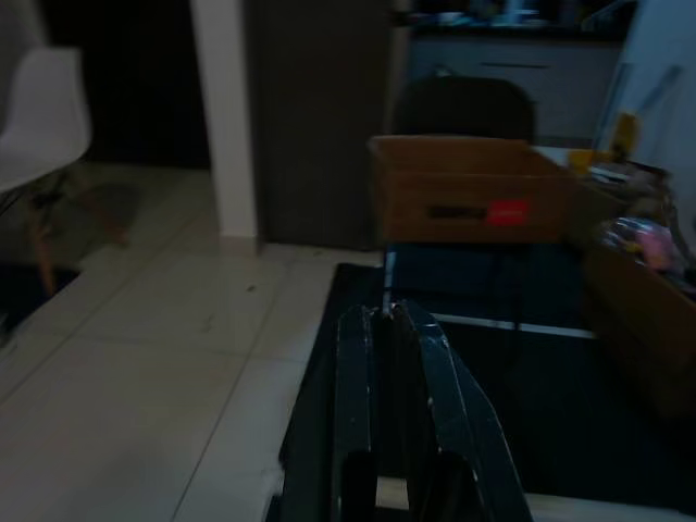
Question: If I'm looking through this camera, how far away is the surface at (460, 206)? (in cm) Digits only.
Answer: 94.4

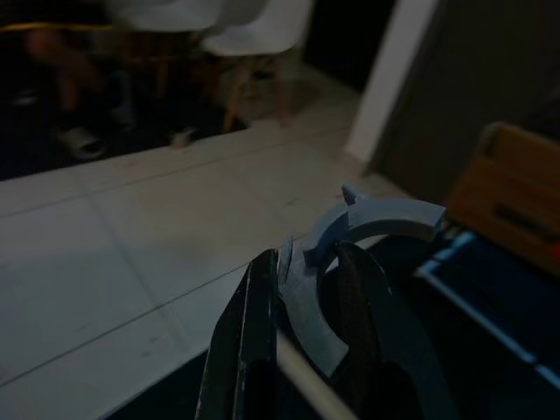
Question: If I'm looking through this camera, how far away is the surface at (88, 332)? (in cm) Digits only.
Answer: 81.5

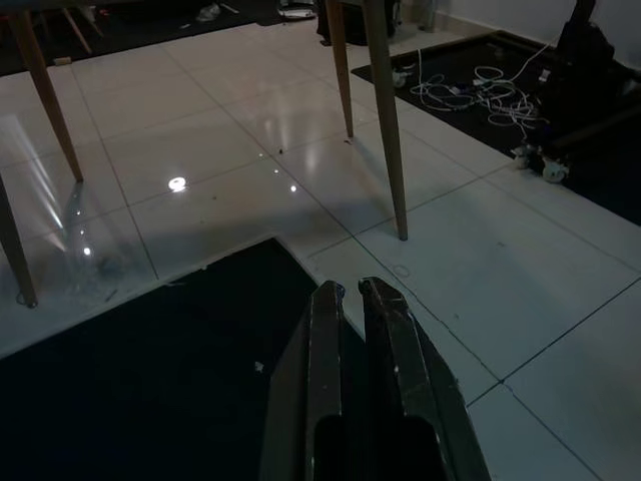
Question: If I'm looking through this camera, how far away is the surface at (236, 266)? (in cm) Digits only.
Answer: 116.2

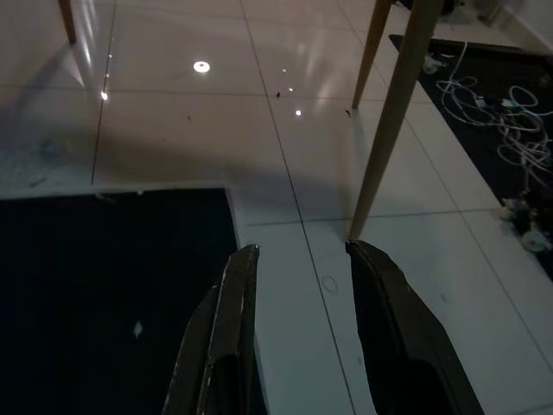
Question: If I'm looking through this camera, how far away is the surface at (224, 200)? (in cm) Digits only.
Answer: 97.5

